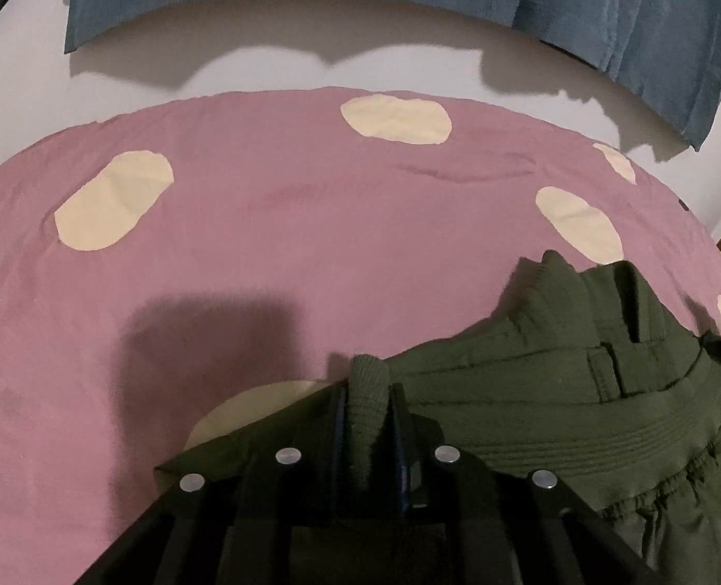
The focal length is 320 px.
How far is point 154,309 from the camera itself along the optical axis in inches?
5.28

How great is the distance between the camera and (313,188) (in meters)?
0.20

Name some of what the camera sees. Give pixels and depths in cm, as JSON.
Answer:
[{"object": "white wall", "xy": [261, 56], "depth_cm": 39.5}, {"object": "olive-green garment", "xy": [562, 382], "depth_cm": 12.2}, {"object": "pink bedspread", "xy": [272, 257], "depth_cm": 16.0}]

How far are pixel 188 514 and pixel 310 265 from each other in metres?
0.13

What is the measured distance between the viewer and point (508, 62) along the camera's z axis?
1.468ft

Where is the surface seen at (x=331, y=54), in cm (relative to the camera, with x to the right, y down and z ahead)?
(-5.1, -39.3, 41.8)

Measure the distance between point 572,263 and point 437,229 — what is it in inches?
4.37

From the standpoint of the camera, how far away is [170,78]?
0.37 m

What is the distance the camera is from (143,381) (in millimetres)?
114

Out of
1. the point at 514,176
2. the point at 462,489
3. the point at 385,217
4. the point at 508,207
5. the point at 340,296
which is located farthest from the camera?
the point at 514,176

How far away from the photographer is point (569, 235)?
0.22m

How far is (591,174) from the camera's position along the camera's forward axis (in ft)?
0.97

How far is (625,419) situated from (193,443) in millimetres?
203

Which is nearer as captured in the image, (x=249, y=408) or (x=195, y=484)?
(x=195, y=484)

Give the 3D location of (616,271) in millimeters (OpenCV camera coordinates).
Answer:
(197, -20, 189)

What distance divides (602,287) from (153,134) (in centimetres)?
39.6

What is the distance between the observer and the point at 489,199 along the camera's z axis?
224 mm

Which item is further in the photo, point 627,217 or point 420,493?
point 627,217
